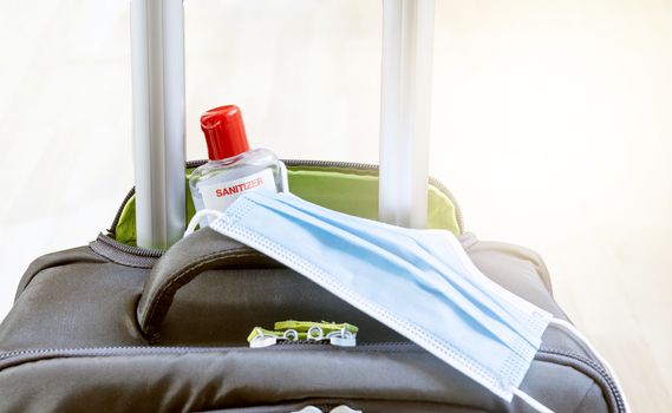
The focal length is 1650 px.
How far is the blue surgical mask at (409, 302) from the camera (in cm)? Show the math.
Edges: (236, 196), (625, 396)
Real size ≈ 23.5 cm
Size in the image = sqrt((625 - 236)^2 + (396 - 196)^2) = 437 px
Distance from the camera = focal length * real size / size in the image = 1650 * 23.5 / 437 = 88.7 cm
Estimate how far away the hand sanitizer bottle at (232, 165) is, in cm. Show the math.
Edges: (222, 105), (222, 211)
Real size ≈ 6.2 cm
Size in the image = 211 - 105 = 106 px
Distance from the camera = focal length * real size / size in the image = 1650 * 6.2 / 106 = 96.5 cm
